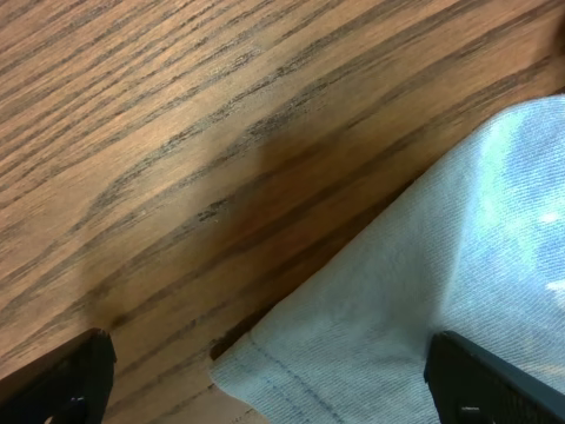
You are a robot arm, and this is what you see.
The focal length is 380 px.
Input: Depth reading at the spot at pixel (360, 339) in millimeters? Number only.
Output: 105
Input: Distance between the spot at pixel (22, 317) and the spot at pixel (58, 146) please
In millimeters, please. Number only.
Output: 49
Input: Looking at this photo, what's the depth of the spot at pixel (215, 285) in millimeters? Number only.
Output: 103
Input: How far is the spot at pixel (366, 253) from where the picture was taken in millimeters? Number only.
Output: 100
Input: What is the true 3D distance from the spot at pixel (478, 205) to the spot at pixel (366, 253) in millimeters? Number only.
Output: 30
